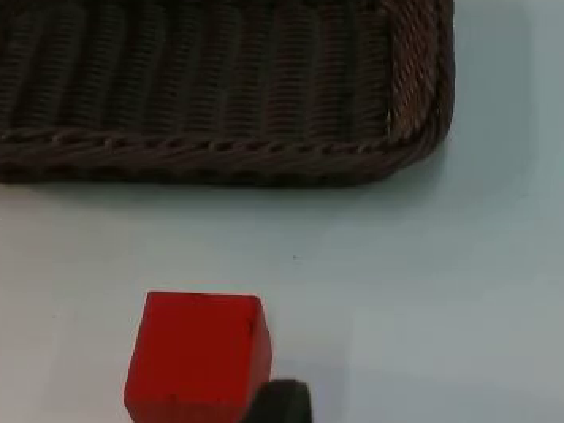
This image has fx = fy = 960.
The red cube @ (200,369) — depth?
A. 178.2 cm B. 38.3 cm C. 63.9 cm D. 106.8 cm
B. 38.3 cm
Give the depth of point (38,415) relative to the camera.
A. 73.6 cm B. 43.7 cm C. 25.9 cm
B. 43.7 cm
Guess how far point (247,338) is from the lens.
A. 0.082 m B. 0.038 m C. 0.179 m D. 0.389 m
D. 0.389 m
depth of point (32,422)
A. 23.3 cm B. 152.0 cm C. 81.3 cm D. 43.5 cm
D. 43.5 cm
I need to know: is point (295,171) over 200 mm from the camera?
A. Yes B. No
A. Yes
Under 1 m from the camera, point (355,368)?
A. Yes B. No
A. Yes
